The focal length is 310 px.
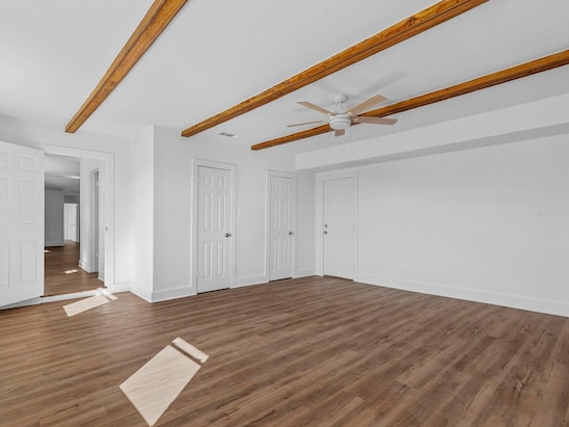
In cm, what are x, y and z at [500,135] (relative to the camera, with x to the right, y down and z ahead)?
(286, -103, 402)

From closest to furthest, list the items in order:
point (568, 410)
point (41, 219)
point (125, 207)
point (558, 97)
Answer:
1. point (568, 410)
2. point (558, 97)
3. point (41, 219)
4. point (125, 207)

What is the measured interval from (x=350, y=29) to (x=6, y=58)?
3024 millimetres

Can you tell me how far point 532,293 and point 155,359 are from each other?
4.91 meters

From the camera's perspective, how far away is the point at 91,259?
691 centimetres

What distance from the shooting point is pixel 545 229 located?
4.22 metres

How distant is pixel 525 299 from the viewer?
4.33 metres

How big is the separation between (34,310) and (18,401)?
2.69 meters

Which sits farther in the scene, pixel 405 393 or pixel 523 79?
pixel 523 79

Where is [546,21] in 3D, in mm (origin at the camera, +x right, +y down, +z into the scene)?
(1855, -1359, 2147)

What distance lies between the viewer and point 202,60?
279cm

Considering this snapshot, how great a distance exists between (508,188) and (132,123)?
5.66 metres

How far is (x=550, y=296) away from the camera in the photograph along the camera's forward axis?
163 inches

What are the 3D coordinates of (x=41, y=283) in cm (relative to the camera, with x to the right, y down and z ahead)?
(-356, 102, 457)

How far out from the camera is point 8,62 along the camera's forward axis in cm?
289

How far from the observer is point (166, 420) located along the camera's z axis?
1930 millimetres

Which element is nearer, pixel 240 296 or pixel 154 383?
pixel 154 383

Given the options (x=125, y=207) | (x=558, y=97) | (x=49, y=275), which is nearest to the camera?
(x=558, y=97)

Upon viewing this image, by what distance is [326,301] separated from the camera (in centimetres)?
477

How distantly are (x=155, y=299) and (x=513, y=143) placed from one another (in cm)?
580

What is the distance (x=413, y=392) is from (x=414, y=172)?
4.13 m

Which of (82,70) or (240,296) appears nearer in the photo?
(82,70)

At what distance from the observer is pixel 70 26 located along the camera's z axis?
7.62ft
